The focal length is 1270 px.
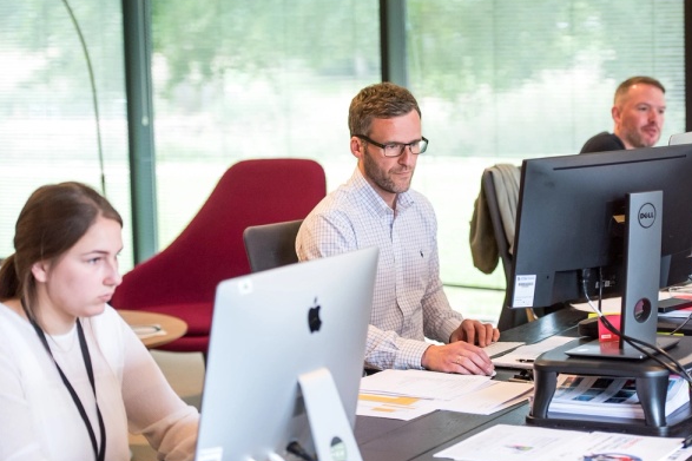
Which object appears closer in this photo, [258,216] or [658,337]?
[658,337]

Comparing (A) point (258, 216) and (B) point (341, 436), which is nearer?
(B) point (341, 436)

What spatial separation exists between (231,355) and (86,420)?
0.68 metres

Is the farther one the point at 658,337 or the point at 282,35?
the point at 282,35

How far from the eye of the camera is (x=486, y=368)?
109 inches

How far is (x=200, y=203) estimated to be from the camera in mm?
6972

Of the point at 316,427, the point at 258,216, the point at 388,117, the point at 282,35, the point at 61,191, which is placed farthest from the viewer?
the point at 282,35

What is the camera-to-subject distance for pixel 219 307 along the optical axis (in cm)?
161

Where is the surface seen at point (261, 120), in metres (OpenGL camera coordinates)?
(-0.45, 0.58, -6.74)

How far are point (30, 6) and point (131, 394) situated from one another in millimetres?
5239

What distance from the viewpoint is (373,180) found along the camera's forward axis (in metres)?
3.34

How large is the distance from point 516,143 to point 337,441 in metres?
4.36

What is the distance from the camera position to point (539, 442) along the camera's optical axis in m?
2.25

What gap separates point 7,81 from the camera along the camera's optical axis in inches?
288

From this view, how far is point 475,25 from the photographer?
19.9 feet

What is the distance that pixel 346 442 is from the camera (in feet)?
5.95

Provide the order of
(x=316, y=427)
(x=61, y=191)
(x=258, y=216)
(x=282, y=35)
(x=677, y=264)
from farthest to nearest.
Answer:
(x=282, y=35), (x=258, y=216), (x=677, y=264), (x=61, y=191), (x=316, y=427)

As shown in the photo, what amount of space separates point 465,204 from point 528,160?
12.6ft

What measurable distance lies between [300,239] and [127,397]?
3.34ft

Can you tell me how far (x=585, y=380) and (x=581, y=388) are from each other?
1.9 inches

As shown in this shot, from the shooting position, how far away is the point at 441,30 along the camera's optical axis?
6.17 meters

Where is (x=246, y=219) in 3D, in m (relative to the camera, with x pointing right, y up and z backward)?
(-0.43, 0.05, -5.57)

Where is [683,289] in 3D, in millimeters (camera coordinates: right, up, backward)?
(940, -164, -3540)
